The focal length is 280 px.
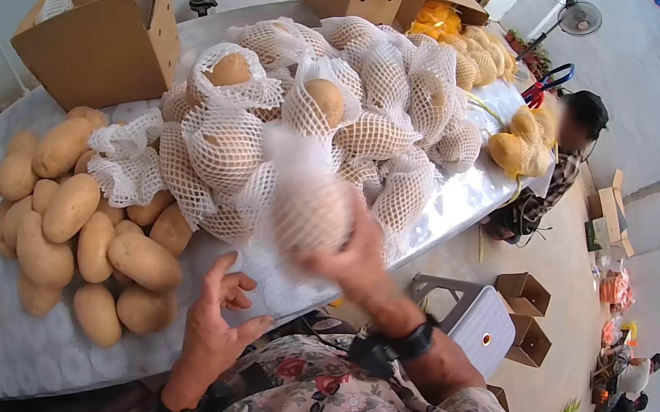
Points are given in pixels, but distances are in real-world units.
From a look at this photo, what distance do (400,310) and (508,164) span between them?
496 mm

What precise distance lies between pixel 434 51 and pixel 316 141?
0.864 feet

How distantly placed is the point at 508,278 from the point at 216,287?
58.36 inches

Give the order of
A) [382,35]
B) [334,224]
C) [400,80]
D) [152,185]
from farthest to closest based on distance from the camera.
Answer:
[382,35] > [400,80] > [152,185] > [334,224]

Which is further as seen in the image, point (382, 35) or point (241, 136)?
point (382, 35)

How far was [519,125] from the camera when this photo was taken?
59.0cm

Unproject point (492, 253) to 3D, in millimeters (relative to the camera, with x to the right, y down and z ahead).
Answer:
(930, 260, 1402)

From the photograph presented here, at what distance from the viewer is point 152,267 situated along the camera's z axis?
27.5 cm

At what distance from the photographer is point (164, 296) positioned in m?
0.315

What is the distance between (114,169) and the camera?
0.926 feet

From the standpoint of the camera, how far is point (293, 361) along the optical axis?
0.334m

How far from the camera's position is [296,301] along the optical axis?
0.402 metres

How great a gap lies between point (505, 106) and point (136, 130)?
90.6 centimetres

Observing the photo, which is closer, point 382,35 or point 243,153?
point 243,153

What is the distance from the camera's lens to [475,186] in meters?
0.577

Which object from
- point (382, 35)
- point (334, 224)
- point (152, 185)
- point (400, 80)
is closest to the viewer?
point (334, 224)

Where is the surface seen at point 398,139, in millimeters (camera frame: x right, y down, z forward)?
(102, -98, 401)

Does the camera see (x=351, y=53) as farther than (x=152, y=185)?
Yes

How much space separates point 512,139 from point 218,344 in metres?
0.690

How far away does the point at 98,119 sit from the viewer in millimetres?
361

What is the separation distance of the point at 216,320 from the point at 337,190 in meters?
0.169

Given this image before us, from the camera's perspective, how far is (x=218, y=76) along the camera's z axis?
0.331m

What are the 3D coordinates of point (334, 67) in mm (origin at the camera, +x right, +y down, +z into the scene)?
(10, -202, 380)
